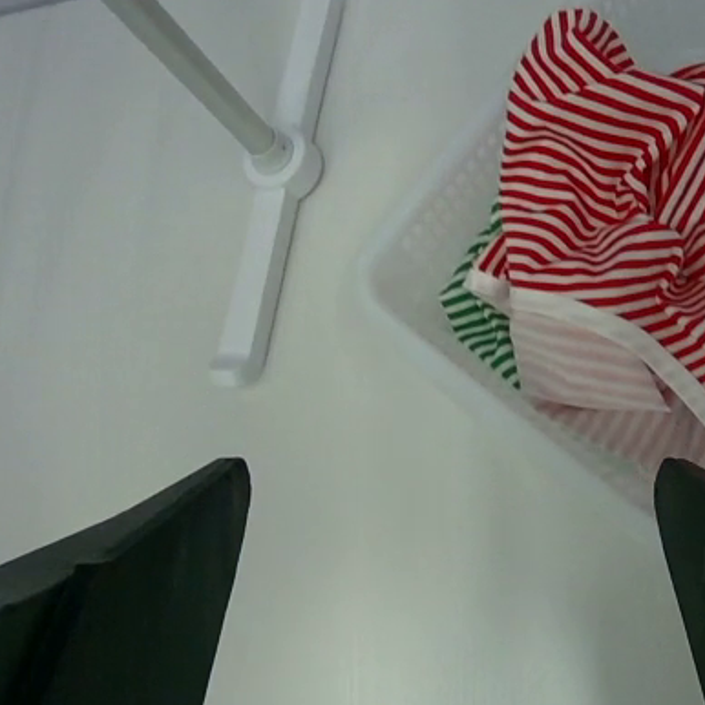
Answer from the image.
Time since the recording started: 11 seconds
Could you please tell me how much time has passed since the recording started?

11 seconds have passed since the recording started.

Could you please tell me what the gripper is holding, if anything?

The gripper isn't holding anything; its dark jaws are apart with nothing between them but the pale surface beyond.

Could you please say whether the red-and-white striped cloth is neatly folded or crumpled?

The red-and-white striped cloth is crumpled.

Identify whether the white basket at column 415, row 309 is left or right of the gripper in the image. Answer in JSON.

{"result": "left"}

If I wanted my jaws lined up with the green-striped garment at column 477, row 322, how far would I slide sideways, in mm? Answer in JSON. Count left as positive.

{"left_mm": -15}

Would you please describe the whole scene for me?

A pale surface is seen from above, with a white basket of striped fabric on the right. At the upper left, a white pole rises from a long white foot. Two dark gripper jaws show at the lower left and right edges.

